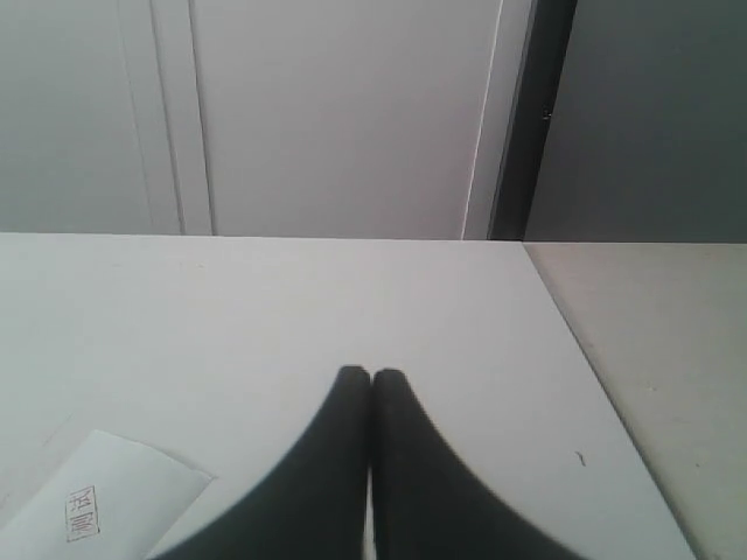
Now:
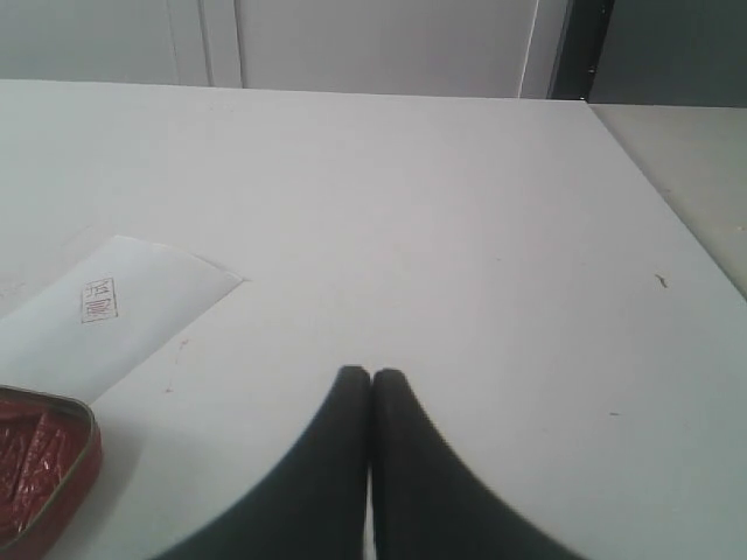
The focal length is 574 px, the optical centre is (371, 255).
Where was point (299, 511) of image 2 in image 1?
on the gripper
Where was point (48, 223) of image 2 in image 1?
[31, 421]
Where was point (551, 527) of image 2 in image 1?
on the gripper
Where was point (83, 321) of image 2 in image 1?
[68, 538]
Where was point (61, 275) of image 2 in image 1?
[45, 485]
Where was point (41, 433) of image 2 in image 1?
out of view
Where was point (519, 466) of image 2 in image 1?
out of view
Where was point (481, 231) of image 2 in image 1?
hidden
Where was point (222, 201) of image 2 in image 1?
[193, 388]
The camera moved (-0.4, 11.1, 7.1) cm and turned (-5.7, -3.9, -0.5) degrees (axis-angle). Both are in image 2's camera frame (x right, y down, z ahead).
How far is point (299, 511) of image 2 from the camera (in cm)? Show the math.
Match in image 1: it moves with the camera, so can't triangulate
Depth by eye ~ 6.4 cm
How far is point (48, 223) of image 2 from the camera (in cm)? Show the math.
Match in image 1: (31, 421)
Lens distortion: small
Without the rotation = (31, 421) rotated by (5.7, 3.9, 0.5) degrees = (88, 353)
Parallax in y = 353 - 223 = 130 px
Pixels from centre = 353 - 255 = 98 px
Depth = (focal length * move down - pixels from centre * move ahead) / parallax = (574 * 11.1 - 98 * 7.1) / 130 = (6371.4 - 695.8) / 130 = 5675.6 / 130 = 43.7 cm
